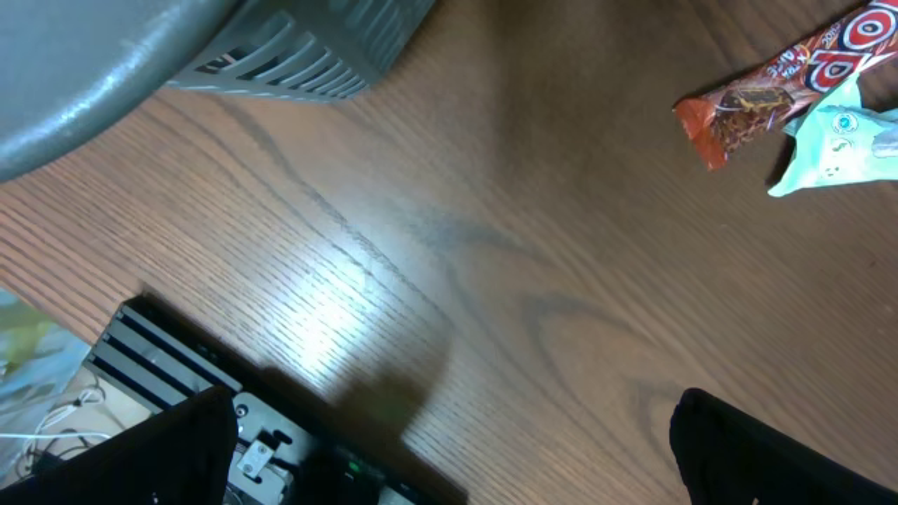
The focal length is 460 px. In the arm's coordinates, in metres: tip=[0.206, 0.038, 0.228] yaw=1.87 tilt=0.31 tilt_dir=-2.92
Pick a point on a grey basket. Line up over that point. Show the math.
Grey basket: at (300, 49)
Spot straight below the gripper: (444, 252)
Gap right in the picture ≈ -0.045 m
Gap up in the picture ≈ 0.090 m
Picture right, in the arm's axes = (cos(yaw), sin(yaw)) = (cos(1.87), sin(1.87)) = (-0.295, 0.956)
Picture up, in the arm's axes = (-sin(yaw), cos(yaw)) = (-0.956, -0.295)
Move = gap right · picture right + gap up · picture up = -0.045 · (-0.295, 0.956) + 0.090 · (-0.956, -0.295) = (-0.073, -0.070) m
Target = tip + move = (0.206, 0.038) + (-0.073, -0.070) = (0.133, -0.032) m
Distance to move = √((-0.073)² + (-0.070)²) = 0.101 m
Lined up before moving (within 0.02 m)? 0.101 ≥ 0.02, so no
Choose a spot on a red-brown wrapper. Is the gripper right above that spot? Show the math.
Red-brown wrapper: at (749, 105)
Spot straight below the gripper: (444, 252)
Gap right in the picture ≈ 0.205 m
Gap up in the picture ≈ 0.103 m
Picture right, in the arm's axes = (cos(yaw), sin(yaw)) = (cos(1.87), sin(1.87)) = (-0.295, 0.956)
Picture up, in the arm's axes = (-sin(yaw), cos(yaw)) = (-0.956, -0.295)
Move = gap right · picture right + gap up · picture up = 0.205 · (-0.295, 0.956) + 0.103 · (-0.956, -0.295) = (-0.159, 0.166) m
Target = tip + move = (0.206, 0.038) + (-0.159, 0.166) = (0.047, 0.204) m
Distance to move = √((-0.159)² + 0.166²) = 0.230 m
Lined up (within 0.02 m)? 0.230 ≥ 0.02, so no
